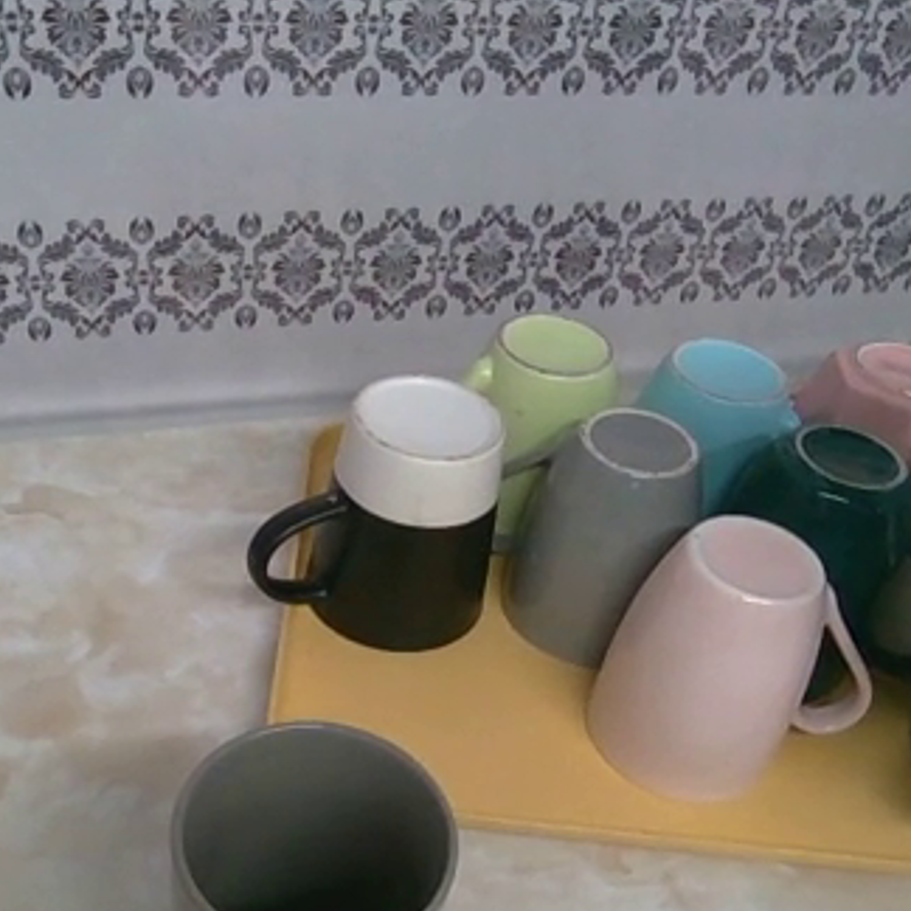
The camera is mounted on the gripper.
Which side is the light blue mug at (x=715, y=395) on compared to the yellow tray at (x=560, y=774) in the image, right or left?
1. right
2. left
1
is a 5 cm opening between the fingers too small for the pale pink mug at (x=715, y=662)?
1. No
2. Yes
2
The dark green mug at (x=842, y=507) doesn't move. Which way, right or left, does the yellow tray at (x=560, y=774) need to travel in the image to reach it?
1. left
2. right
2
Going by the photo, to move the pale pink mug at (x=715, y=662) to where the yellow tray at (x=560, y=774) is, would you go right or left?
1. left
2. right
1
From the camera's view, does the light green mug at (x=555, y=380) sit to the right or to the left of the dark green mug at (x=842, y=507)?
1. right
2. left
2
